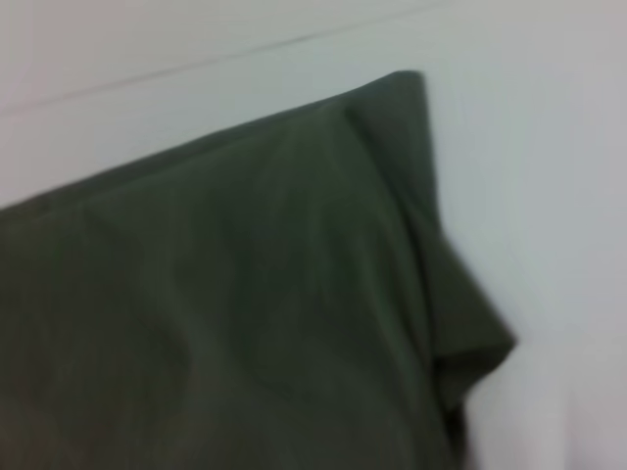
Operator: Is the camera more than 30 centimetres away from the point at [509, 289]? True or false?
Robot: False.
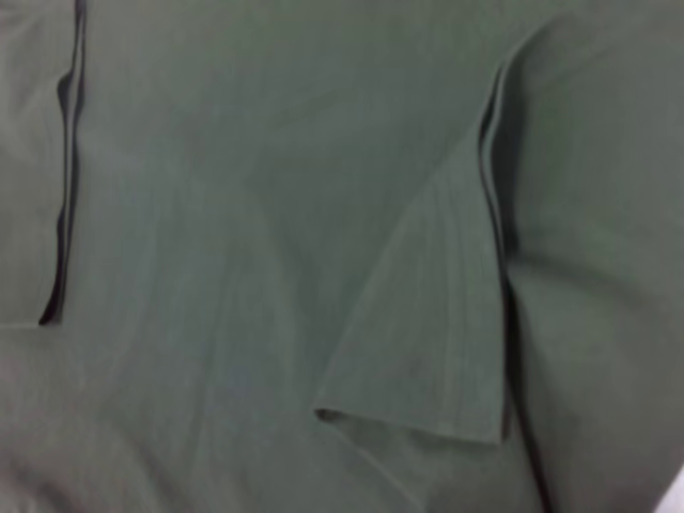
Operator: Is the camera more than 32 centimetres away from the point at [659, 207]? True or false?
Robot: False.
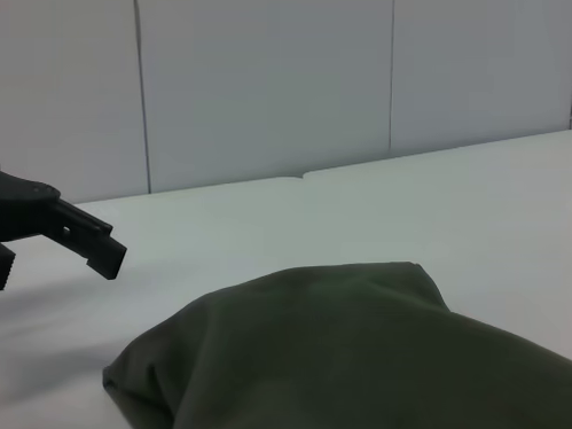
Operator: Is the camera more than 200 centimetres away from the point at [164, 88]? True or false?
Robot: False.
